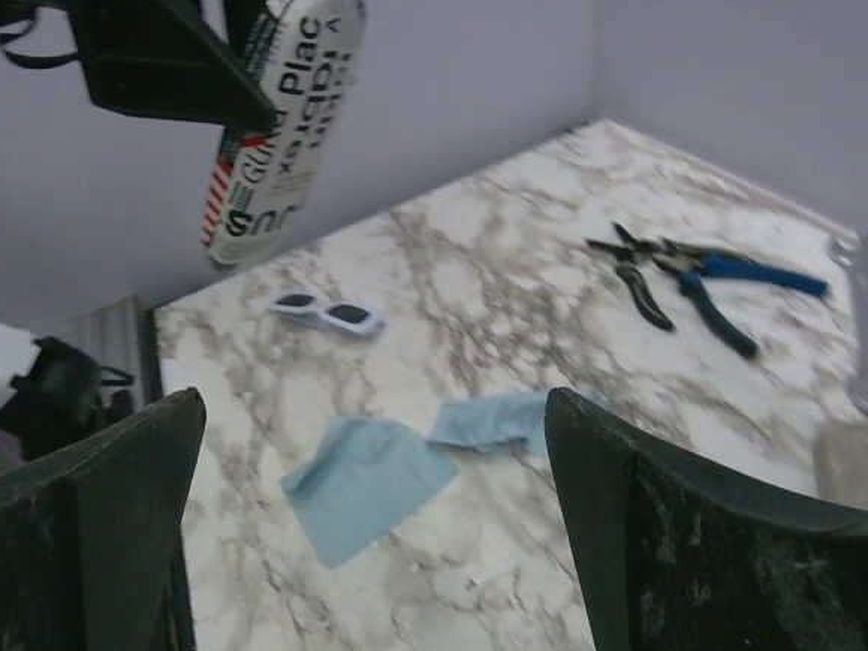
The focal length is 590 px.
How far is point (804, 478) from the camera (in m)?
0.43
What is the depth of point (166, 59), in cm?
24.5
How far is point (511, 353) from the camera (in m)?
0.58
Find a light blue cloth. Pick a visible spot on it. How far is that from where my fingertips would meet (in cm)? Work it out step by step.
Where the fingertips would meet: pixel (370, 401), depth ≈ 14.9 cm
Light blue cloth: pixel (374, 470), depth ≈ 52.0 cm
Forward = object depth − fingertip depth = 52.0 − 14.9 = 37.1 cm
Right of the fingertips ≈ -1.1 cm
Down from the fingertips ≈ 11.0 cm
Distance = √(forward² + right² + down²) = √(37.1² + (-1.1)² + 11.0²) = 38.7 cm
